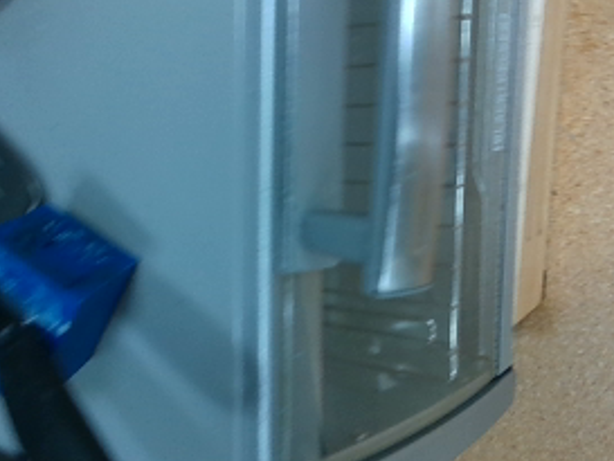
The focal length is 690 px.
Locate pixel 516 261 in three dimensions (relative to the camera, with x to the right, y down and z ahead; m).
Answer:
(0.108, 0.016, 0.359)

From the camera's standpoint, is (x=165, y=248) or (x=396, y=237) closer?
(x=396, y=237)

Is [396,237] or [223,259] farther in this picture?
[223,259]

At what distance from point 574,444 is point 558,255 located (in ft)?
0.374

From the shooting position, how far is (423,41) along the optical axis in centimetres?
17.7

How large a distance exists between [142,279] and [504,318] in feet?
0.633

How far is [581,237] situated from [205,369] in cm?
26.0

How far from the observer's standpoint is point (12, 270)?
21.4cm

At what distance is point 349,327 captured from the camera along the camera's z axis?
1.126ft

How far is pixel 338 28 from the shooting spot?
0.729 ft

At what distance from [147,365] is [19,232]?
6.5cm

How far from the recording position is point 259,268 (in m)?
0.223

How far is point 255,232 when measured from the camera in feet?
0.730

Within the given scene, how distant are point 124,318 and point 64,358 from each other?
3.0 centimetres

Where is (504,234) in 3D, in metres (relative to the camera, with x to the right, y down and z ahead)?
(0.099, 0.002, 0.347)

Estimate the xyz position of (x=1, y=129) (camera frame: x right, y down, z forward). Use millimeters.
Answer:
(-124, -41, 279)

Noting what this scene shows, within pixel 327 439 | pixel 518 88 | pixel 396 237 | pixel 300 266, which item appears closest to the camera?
pixel 396 237

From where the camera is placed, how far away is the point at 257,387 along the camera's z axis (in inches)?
9.03

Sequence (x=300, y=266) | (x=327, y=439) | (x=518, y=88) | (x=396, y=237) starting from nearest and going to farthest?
(x=396, y=237) → (x=300, y=266) → (x=327, y=439) → (x=518, y=88)

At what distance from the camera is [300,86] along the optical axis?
0.217 m

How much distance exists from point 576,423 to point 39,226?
1.089 feet

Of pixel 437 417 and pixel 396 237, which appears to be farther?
pixel 437 417

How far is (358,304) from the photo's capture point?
0.337 metres
